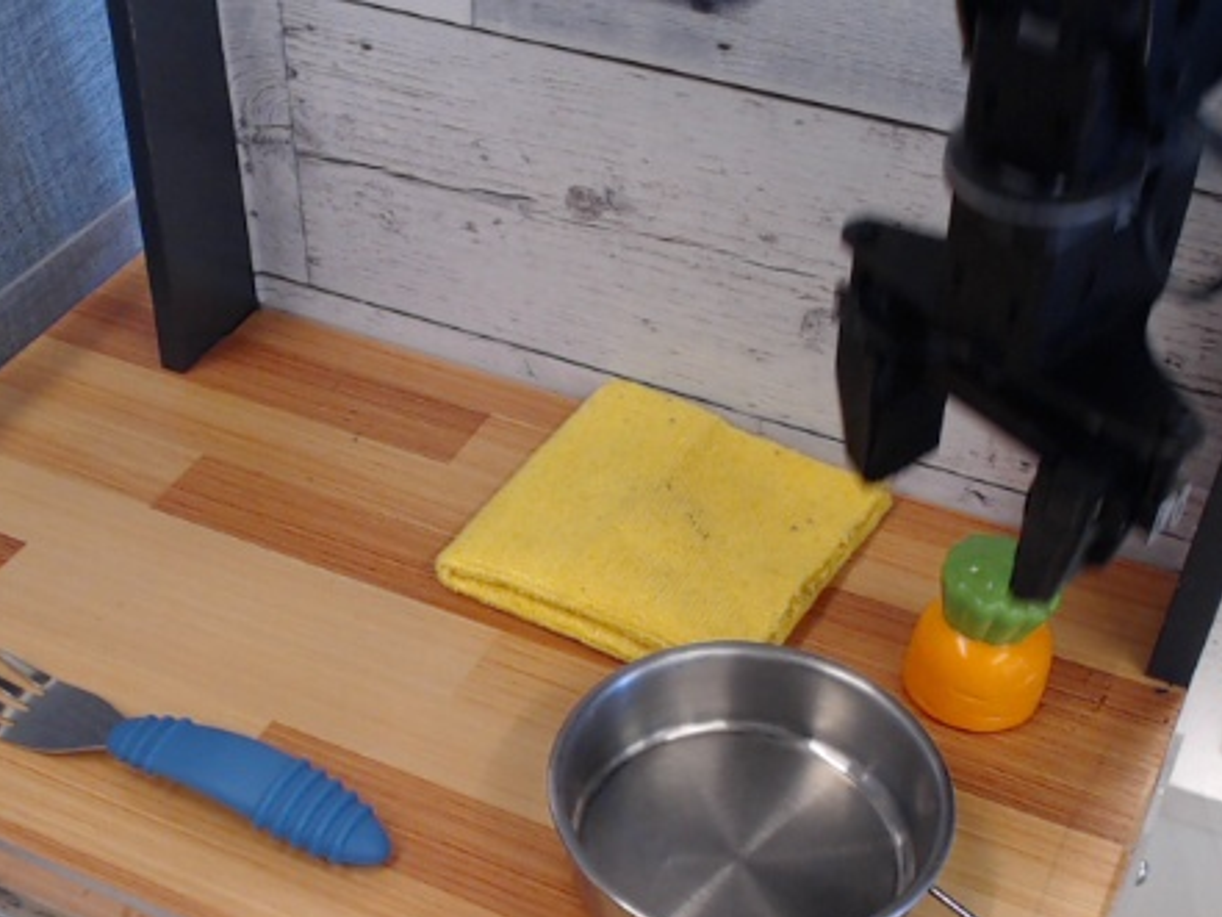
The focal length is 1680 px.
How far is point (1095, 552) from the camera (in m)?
0.409
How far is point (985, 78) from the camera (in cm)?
33.0
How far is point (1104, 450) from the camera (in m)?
0.367
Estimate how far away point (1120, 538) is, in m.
0.401
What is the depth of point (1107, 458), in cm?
36.8
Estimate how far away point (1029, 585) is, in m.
0.402
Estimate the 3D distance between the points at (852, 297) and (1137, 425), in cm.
8.9
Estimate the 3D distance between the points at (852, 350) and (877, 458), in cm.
3.4
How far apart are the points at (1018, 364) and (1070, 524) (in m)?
0.038
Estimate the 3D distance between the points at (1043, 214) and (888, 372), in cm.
8.1
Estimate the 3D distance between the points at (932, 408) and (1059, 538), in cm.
6.7
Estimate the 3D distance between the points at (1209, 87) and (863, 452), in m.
0.126
